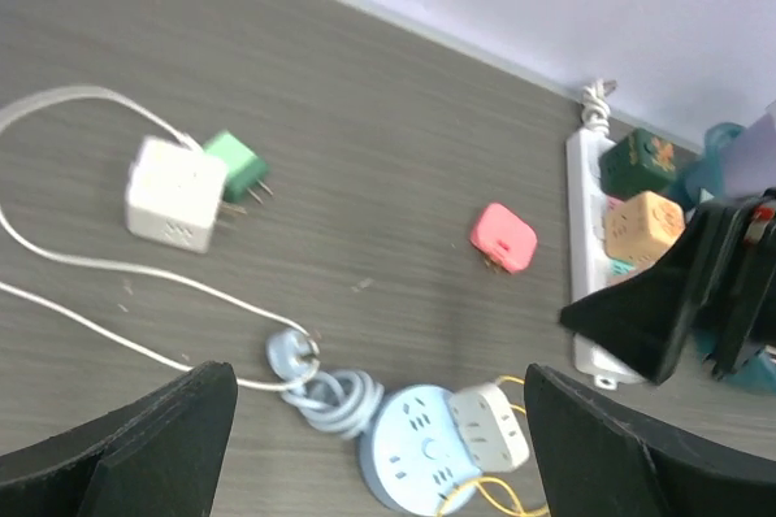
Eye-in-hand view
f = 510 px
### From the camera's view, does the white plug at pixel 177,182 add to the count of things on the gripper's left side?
Yes.

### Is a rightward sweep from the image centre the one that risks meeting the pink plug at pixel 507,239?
Yes.

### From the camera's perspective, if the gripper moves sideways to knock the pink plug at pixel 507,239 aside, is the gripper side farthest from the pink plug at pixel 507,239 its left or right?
Left.

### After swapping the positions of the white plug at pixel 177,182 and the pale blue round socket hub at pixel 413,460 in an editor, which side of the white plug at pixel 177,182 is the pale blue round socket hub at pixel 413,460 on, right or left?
Left.

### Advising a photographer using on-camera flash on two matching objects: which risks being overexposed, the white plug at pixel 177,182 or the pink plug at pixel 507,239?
The white plug.

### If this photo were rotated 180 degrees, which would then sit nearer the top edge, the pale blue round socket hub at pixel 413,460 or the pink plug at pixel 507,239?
The pale blue round socket hub.

